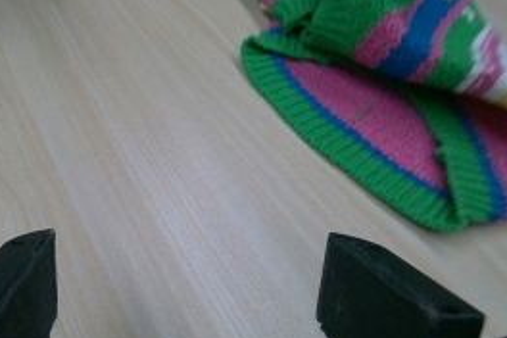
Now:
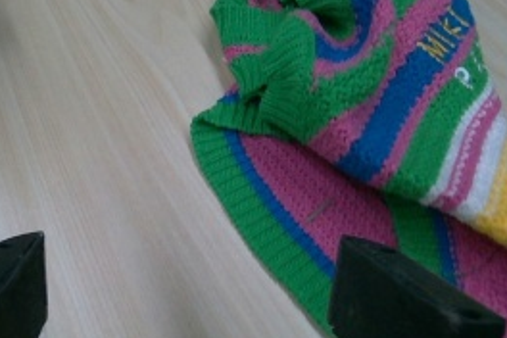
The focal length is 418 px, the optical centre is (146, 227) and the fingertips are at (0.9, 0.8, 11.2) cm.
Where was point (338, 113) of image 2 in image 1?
[391, 8]
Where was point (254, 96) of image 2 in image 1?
[296, 26]
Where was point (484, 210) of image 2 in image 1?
out of view
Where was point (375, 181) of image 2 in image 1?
[420, 71]
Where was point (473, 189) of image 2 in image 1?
[505, 69]
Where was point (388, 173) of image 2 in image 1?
[435, 59]
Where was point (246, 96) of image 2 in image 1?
[290, 26]
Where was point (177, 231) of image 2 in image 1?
[237, 129]
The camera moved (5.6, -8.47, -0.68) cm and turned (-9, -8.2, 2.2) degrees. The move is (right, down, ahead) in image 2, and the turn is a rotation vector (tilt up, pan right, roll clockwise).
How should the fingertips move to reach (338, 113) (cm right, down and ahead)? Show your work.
Same point in image 1: (391, 8)
Lens distortion: small
Without the rotation = (391, 8) rotated by (9, 8.2, -2.2) degrees = (503, -129)
Shift in y = -129 − 113 = -242 px
Pixels from centre = -129 − 227 = -356 px
Depth = (focal length × move down − pixels from centre × move ahead) / shift = (418 × (-8.47) − (-356) × (-0.68)) / (-242) = (-3540.46 − 242.08) / (-242) = -3782.54 / (-242) = 15.6 cm
Right of the camera = (x − centre x) × depth / focal length = (338 − 146) × 15.6 / 418 = 7.2 cm
Down from the camera = (y − centre y) × depth / focal length = (113 − 227) × 15.6 / 418 = -4.3 cm
Offset = (right, down, depth) − fingertips = (7.2, -4.3, 15.6) − (0.9, 0.8, 11.2) = (6.3, -5.1, 4.4) cm
Would closing now pinch that exact spot? no
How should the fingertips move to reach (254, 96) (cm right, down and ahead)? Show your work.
Same point in image 1: (296, 26)
Lens distortion: small
Without the rotation = (296, 26) rotated by (9, 8.2, -2.2) degrees = (377, -88)
Shift in y = -88 − 96 = -184 px
Pixels from centre = -88 − 227 = -315 px
Depth = (focal length × move down − pixels from centre × move ahead) / shift = (418 × (-8.47) − (-315) × (-0.68)) / (-184) = (-3540.46 − 214.2) / (-184) = -3754.66 / (-184) = 20.4 cm
Right of the camera = (x − centre x) × depth / focal length = (254 − 146) × 20.4 / 418 = 5.3 cm
Down from the camera = (y − centre y) × depth / focal length = (96 − 227) × 20.4 / 418 = -6.4 cm
Offset = (right, down, depth) − fingertips = (5.3, -6.4, 20.4) − (0.9, 0.8, 11.2) = (4.4, -7.2, 9.2) cm
Would closing now pinch that exact spot? no
